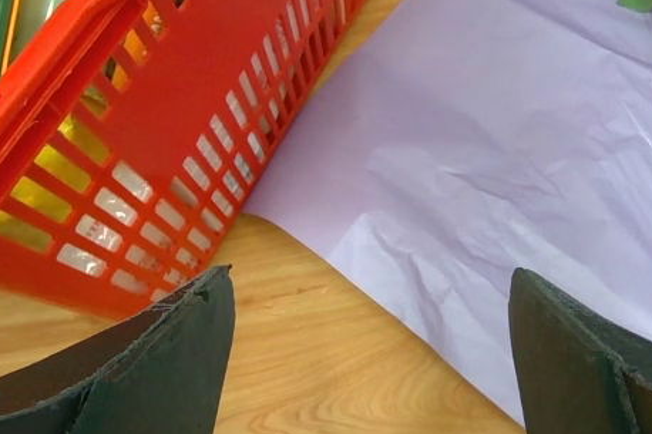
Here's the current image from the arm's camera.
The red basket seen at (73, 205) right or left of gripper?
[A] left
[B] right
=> A
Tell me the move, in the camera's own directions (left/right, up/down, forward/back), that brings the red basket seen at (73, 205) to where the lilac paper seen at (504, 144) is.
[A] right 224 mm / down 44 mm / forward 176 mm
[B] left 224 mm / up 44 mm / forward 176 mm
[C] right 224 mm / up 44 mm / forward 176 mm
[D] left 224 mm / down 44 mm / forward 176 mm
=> C
